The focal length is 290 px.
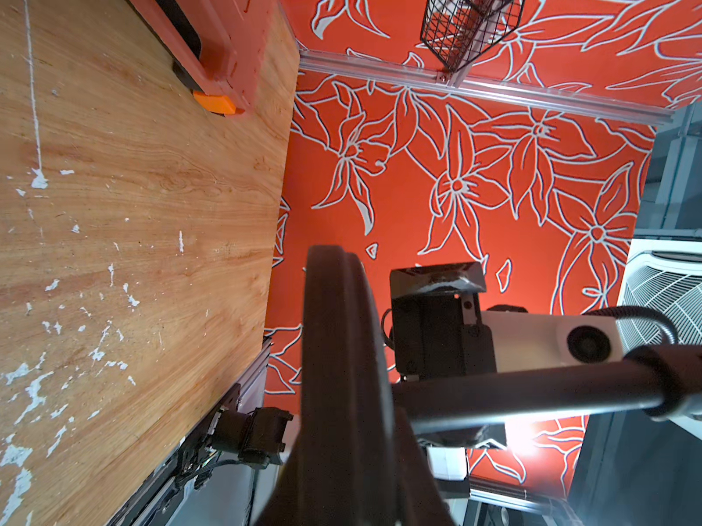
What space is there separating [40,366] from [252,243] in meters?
0.400

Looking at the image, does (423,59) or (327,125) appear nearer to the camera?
(423,59)

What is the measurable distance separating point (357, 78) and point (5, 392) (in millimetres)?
844

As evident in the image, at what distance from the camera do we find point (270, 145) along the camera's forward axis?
63.1 cm

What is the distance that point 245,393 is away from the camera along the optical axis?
0.728 m

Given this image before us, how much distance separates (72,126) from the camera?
0.229 metres

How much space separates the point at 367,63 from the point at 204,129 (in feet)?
1.782

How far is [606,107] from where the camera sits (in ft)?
2.397

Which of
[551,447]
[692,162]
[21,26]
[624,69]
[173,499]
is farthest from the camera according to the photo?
[692,162]

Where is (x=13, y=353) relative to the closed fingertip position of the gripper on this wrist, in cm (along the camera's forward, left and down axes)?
(12.3, 24.6, 1.3)

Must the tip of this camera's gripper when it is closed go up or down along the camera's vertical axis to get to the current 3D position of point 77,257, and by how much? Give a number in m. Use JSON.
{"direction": "up", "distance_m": 0.052}

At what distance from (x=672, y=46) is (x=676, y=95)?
0.206m

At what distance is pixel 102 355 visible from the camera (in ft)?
0.970

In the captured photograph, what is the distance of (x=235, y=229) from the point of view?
53.5 cm

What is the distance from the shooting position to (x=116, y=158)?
271 mm

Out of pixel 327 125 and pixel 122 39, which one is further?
pixel 327 125

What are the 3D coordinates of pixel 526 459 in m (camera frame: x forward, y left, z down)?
(0.865, -0.509, 0.533)

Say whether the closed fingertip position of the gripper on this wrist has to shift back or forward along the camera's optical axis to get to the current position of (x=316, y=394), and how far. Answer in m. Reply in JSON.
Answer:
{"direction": "back", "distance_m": 0.030}

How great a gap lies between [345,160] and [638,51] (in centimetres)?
63.1

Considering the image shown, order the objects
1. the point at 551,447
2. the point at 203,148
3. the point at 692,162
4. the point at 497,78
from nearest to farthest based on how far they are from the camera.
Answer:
the point at 203,148, the point at 497,78, the point at 551,447, the point at 692,162

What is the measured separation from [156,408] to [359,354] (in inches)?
17.43

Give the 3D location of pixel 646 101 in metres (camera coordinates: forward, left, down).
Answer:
(0.691, -0.714, -0.366)

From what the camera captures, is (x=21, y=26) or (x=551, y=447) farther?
(x=551, y=447)

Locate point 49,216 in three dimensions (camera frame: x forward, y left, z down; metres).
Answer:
(0.225, 0.228, -0.033)

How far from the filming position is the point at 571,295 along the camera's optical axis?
796mm

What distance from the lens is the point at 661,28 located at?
47.5 centimetres

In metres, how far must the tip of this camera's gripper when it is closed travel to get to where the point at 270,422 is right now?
0.532
